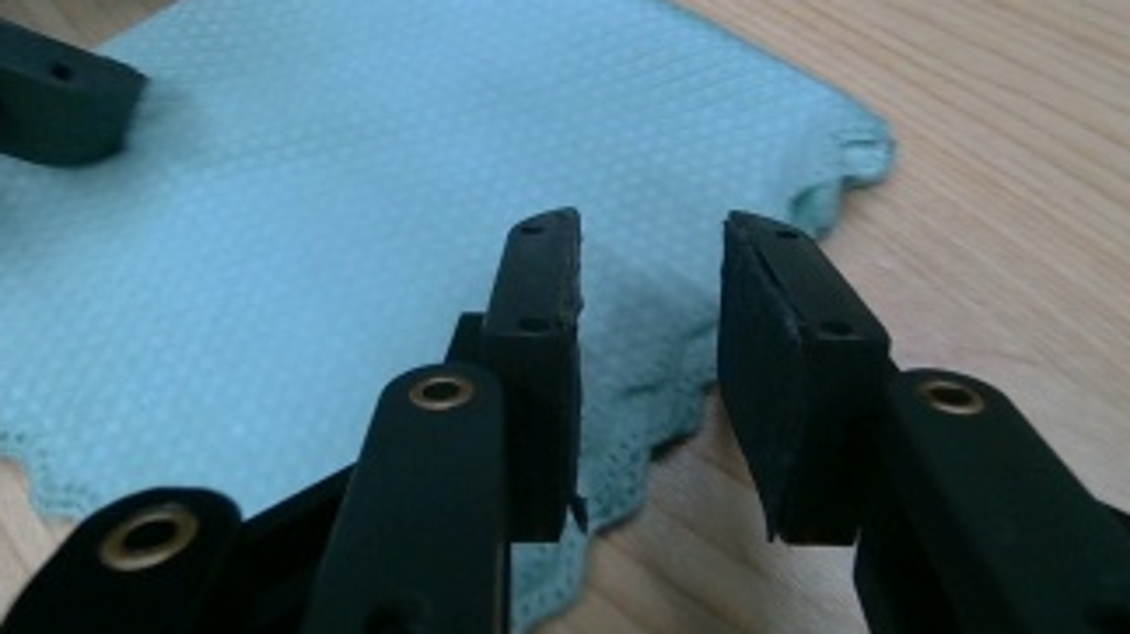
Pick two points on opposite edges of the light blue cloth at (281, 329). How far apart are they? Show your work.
Physical size ≈ 13.2 cm
Opposite edges: (31, 489), (738, 41)
Size in pixels = √((738 - 31)² + (489 - 41)²) = 837 px
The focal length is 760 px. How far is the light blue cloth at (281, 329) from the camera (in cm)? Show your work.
Depth = focal length · physical size / size in pixels = 760 · 13.2 / 837 = 12.0 cm
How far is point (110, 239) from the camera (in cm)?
12.8
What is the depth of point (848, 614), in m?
0.095
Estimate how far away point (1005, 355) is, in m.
0.111
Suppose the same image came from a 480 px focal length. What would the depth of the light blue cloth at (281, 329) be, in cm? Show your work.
Depth = focal length · physical size / size in pixels = 480 · 13.2 / 837 = 7.6 cm
